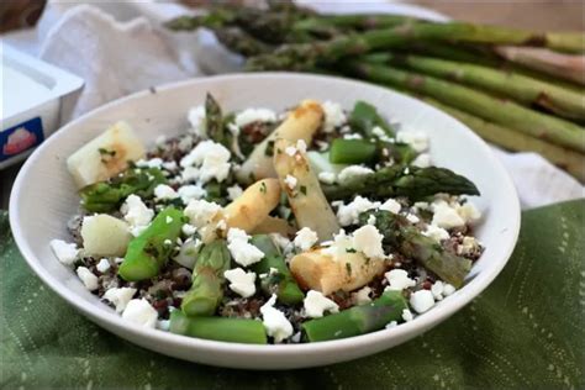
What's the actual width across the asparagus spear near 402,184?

13mm

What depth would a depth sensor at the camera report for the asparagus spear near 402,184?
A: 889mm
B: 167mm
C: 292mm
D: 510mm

D: 510mm

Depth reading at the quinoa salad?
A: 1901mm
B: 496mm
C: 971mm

B: 496mm

